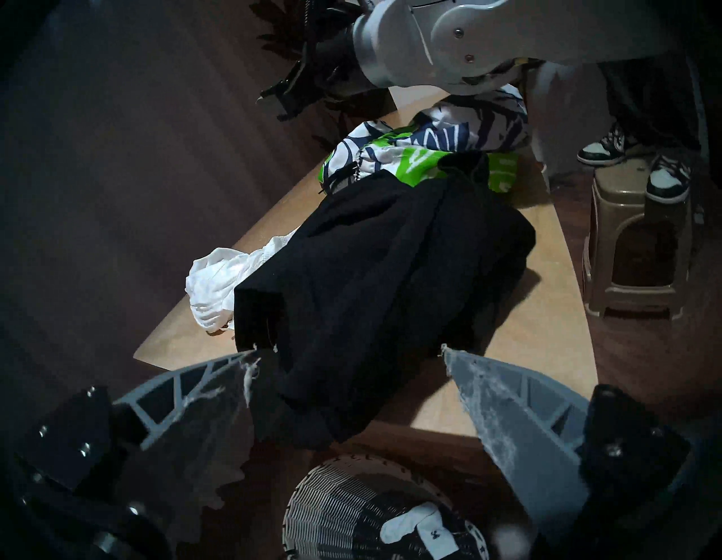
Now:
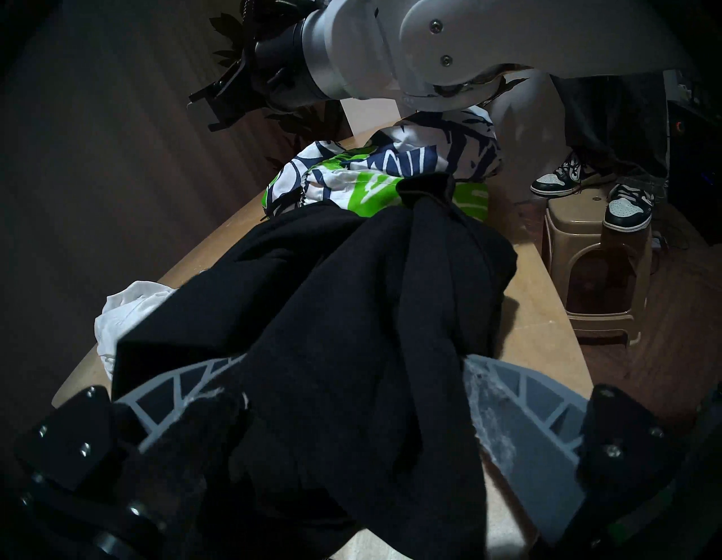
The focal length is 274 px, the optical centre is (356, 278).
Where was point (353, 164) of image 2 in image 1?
[399, 141]
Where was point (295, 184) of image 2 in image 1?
[348, 161]
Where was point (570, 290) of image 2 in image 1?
[618, 261]
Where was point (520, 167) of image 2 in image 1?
[571, 134]
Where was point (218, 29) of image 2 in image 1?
[258, 14]
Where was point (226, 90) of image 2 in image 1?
[293, 87]
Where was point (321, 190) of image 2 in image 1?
[373, 164]
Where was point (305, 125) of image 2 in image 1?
[349, 102]
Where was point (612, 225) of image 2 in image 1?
[654, 196]
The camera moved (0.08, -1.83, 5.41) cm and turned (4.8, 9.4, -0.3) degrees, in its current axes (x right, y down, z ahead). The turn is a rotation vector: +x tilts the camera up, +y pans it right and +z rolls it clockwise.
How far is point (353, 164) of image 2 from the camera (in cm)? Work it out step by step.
In image 1: (399, 141)
Lens distortion: small
Without the rotation = (399, 141) rotated by (-4.8, -9.4, 0.3) degrees = (354, 170)
Shift in y = 170 - 164 = 6 px, too small to triangulate
Depth by eye ≈ 20.4 cm
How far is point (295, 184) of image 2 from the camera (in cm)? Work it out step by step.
In image 1: (348, 161)
Lens distortion: small
Without the rotation = (348, 161) rotated by (-4.8, -9.4, 0.3) degrees = (304, 185)
Shift in x = 304 - 295 = 9 px, too small to triangulate
Depth by eye ≈ 30.0 cm
